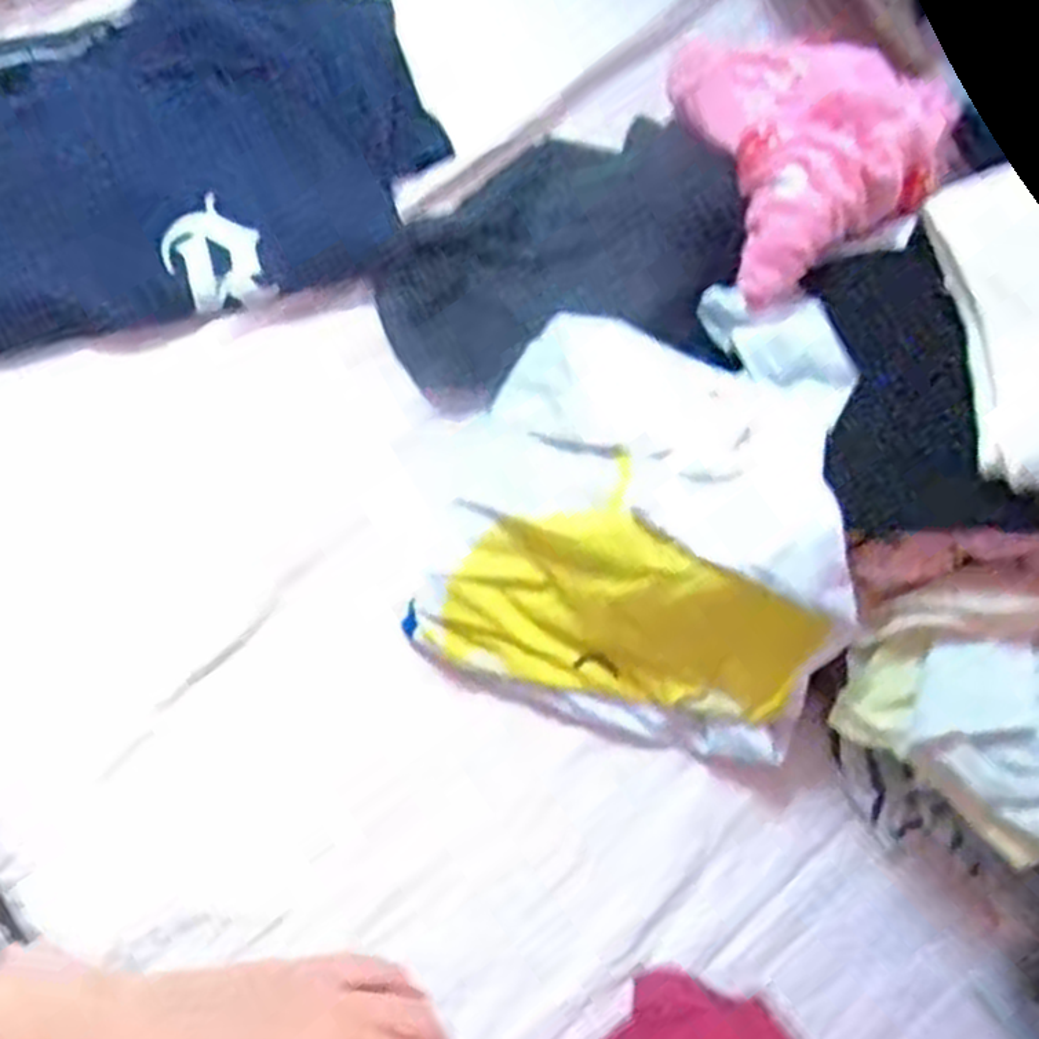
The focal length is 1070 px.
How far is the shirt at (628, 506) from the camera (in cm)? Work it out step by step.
Endpoints: (628, 324), (628, 736)
True size ≈ 20.2 cm
Apparent size = 736 − 324 = 412 px
Distance from the camera = focal length × true size / apparent size = 1070 × 20.2 / 412 = 52.5 cm
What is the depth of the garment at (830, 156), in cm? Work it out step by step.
Endpoints: (671, 104), (957, 106)
True size ≈ 15.2 cm
Apparent size = √((957 − 671)² + (106 − 104)²) = 286 px
Distance from the camera = focal length × true size / apparent size = 1070 × 15.2 / 286 = 56.9 cm
